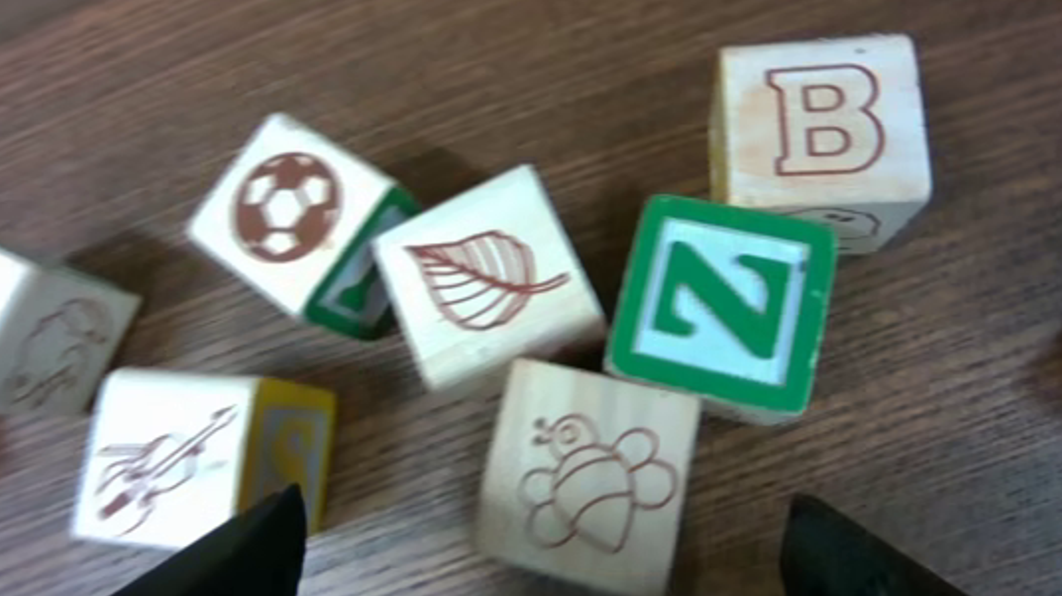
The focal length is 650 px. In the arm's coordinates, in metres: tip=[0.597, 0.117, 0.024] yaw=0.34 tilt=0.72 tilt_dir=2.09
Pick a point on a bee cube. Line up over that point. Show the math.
Bee cube: at (589, 474)
Where the gripper would land: (544, 523)
Offset right in the image ≈ 0.008 m
Offset up in the image ≈ 0.007 m
Image right, in the arm's axes = (cos(yaw), sin(yaw)) = (cos(0.34), sin(0.34)) = (0.943, 0.333)
Image up, in the arm's axes = (-sin(yaw), cos(yaw)) = (-0.333, 0.943)
Move = offset right × image right + offset up × image up = 0.008 × (0.943, 0.333) + 0.007 × (-0.333, 0.943) = (0.005, 0.009) m
Target = tip + move = (0.597, 0.117) + (0.005, 0.009) = (0.602, 0.126) m
Distance to move = √(0.005² + 0.009²) = 0.010 m
Lined up to begin with (within 0.02 m)? 0.010 < 0.02, so yes
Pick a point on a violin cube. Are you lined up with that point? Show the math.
Violin cube: at (173, 454)
Where the gripper would land: (544, 523)
Offset right in the image ≈ -0.067 m
Offset up in the image ≈ 0.010 m
Image right, in the arm's axes = (cos(yaw), sin(yaw)) = (cos(0.34), sin(0.34)) = (0.943, 0.333)
Image up, in the arm's axes = (-sin(yaw), cos(yaw)) = (-0.333, 0.943)
Move = offset right × image right + offset up × image up = -0.067 × (0.943, 0.333) + 0.010 × (-0.333, 0.943) = (-0.067, -0.013) m
Target = tip + move = (0.597, 0.117) + (-0.067, -0.013) = (0.530, 0.104) m
Distance to move = √((-0.067)² + (-0.013)²) = 0.068 m
Lined up (within 0.02 m)? 0.068 ≥ 0.02, so no
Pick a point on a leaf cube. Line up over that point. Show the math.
Leaf cube: at (490, 274)
Where the gripper would land: (544, 523)
Offset right in the image ≈ -0.009 m
Offset up in the image ≈ 0.040 m
Image right, in the arm's axes = (cos(yaw), sin(yaw)) = (cos(0.34), sin(0.34)) = (0.943, 0.333)
Image up, in the arm's axes = (-sin(yaw), cos(yaw)) = (-0.333, 0.943)
Move = offset right × image right + offset up × image up = -0.009 × (0.943, 0.333) + 0.040 × (-0.333, 0.943) = (-0.022, 0.035) m
Target = tip + move = (0.597, 0.117) + (-0.022, 0.035) = (0.575, 0.152) m
Distance to move = √((-0.022)² + 0.035²) = 0.041 m
Lined up to begin with (within 0.02 m)? 0.041 ≥ 0.02, so no
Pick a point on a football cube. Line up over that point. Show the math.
Football cube: at (292, 212)
Where the gripper would land: (544, 523)
Offset right in the image ≈ -0.050 m
Offset up in the image ≈ 0.055 m
Image right, in the arm's axes = (cos(yaw), sin(yaw)) = (cos(0.34), sin(0.34)) = (0.943, 0.333)
Image up, in the arm's axes = (-sin(yaw), cos(yaw)) = (-0.333, 0.943)
Move = offset right × image right + offset up × image up = -0.050 × (0.943, 0.333) + 0.055 × (-0.333, 0.943) = (-0.065, 0.035) m
Target = tip + move = (0.597, 0.117) + (-0.065, 0.035) = (0.532, 0.152) m
Distance to move = √((-0.065)² + 0.035²) = 0.074 m
Lined up to begin with (within 0.02 m)? 0.074 ≥ 0.02, so no
